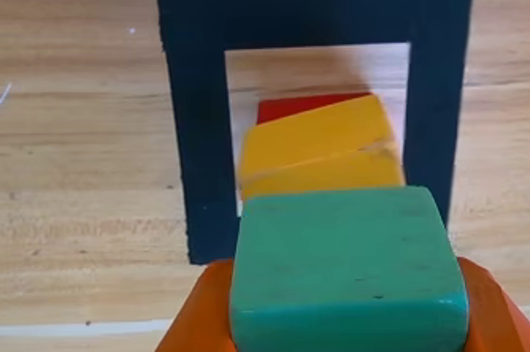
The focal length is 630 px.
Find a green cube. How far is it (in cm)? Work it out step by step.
Position in the image: (348, 295)
Endpoints: (232, 324), (466, 310)
Size in the image = sqrt((466 - 232)^2 + (324 - 310)^2) = 234 px
Physical size: about 3.9 cm
Distance = focal length * physical size / size in the image = 630 * 3.9 / 234 = 10.5 cm
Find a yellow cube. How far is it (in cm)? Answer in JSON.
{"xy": [334, 146], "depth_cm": 14.9}
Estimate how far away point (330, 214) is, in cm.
12.1
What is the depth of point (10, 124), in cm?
21.8
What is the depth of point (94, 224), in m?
0.24
